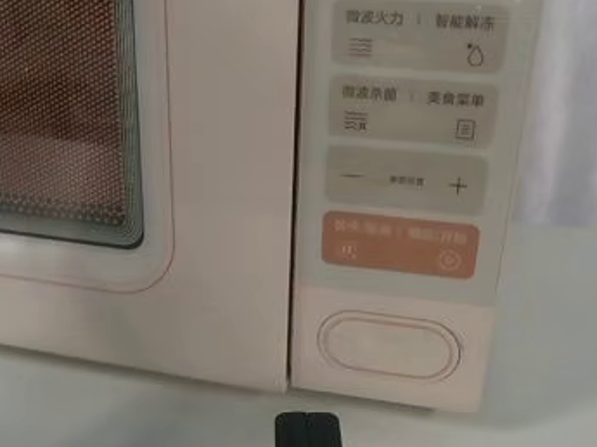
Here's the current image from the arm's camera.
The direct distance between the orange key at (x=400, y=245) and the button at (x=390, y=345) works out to 5 centimeters.
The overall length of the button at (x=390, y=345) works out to 6 centimeters.
